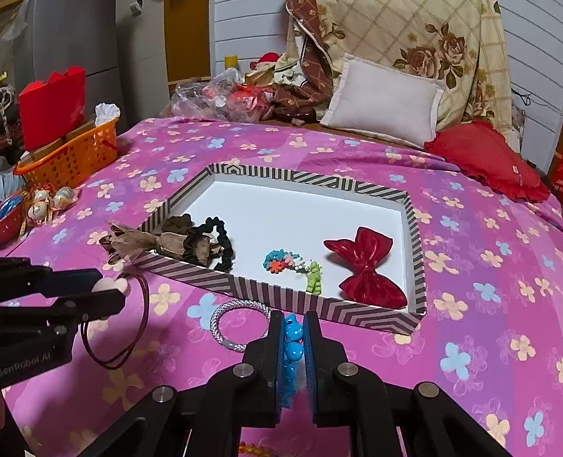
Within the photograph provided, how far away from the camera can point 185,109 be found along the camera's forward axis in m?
0.879

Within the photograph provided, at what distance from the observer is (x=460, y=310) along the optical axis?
23.3cm

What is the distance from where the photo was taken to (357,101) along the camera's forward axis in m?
0.844

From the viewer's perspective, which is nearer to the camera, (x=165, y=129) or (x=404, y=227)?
(x=404, y=227)

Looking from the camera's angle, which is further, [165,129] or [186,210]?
[165,129]

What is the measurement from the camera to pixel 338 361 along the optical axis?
74 millimetres

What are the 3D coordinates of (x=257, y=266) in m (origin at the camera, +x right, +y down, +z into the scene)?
(-0.027, 0.042, 0.291)

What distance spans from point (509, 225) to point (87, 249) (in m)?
0.754

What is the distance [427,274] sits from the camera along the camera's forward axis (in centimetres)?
28.0

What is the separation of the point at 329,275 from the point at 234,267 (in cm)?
10.6

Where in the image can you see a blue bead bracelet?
(290, 350)

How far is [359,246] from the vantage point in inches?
11.17

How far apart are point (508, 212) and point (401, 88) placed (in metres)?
0.635

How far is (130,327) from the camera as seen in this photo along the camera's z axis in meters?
0.221

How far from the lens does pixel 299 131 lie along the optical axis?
2.346 feet

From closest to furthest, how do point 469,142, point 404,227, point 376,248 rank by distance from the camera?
point 376,248 → point 404,227 → point 469,142

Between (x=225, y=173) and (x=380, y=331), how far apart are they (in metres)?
0.350

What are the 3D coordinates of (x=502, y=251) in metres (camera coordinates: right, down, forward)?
(0.360, 0.028, 0.312)
